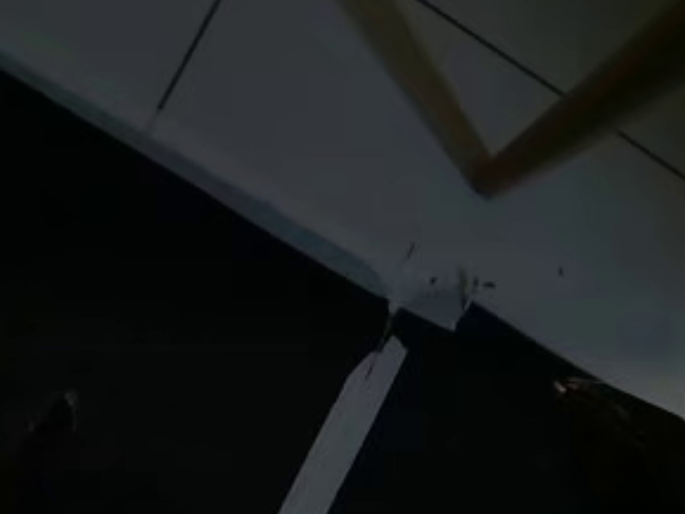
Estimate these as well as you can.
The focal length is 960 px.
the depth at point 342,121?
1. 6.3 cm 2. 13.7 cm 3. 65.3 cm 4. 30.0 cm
3. 65.3 cm
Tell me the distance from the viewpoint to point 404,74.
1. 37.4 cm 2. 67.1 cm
2. 67.1 cm
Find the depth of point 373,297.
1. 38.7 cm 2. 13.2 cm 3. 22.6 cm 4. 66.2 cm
4. 66.2 cm
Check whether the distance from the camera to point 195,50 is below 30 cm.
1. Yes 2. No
2. No
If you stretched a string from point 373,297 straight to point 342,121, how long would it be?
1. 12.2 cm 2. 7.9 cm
1. 12.2 cm
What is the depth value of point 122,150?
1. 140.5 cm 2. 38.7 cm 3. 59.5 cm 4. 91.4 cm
3. 59.5 cm
